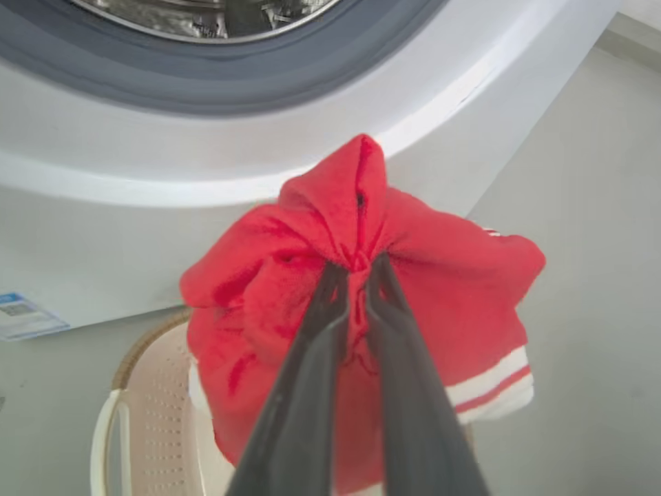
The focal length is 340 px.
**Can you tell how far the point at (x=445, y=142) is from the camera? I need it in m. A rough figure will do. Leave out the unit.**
0.32

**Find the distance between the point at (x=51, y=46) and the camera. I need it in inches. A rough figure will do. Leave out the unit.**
8

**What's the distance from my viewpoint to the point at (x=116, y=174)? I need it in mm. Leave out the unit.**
278

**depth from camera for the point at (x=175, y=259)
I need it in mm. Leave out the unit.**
369

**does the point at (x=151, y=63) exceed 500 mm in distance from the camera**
nope

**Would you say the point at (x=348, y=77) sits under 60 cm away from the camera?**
yep

